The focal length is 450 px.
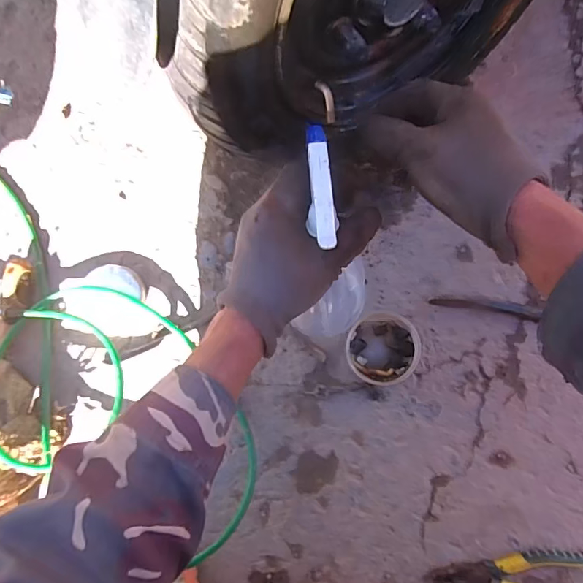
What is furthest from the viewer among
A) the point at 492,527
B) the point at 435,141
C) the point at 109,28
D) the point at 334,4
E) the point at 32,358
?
the point at 32,358

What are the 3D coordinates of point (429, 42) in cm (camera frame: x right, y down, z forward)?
(12.5, -22.0, 40.2)

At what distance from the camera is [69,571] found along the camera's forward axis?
0.861 feet

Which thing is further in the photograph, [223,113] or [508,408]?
[508,408]

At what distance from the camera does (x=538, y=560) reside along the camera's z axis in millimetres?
488

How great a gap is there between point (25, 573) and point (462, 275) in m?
0.511

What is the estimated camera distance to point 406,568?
0.510 meters

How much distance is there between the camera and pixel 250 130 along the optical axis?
0.347 meters

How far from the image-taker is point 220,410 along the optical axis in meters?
0.326

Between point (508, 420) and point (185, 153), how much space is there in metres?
0.532

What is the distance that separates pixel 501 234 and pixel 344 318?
0.199m

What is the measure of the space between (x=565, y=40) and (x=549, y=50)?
0.071ft

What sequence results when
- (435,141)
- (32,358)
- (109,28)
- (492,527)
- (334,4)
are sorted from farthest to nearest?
(32,358) > (492,527) > (334,4) > (435,141) > (109,28)

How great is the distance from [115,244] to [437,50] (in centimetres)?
44.3

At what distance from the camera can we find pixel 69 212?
618 millimetres

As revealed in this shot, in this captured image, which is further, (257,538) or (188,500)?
(257,538)

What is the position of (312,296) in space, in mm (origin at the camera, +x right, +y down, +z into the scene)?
(18, 5, 347)

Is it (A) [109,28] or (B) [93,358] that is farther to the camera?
(B) [93,358]

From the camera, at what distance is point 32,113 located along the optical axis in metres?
0.654

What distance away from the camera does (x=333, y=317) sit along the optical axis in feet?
1.485

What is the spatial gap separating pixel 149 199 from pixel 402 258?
33.8 cm

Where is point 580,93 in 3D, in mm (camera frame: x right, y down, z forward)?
(374, -253, 564)

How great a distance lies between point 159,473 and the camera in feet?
0.995
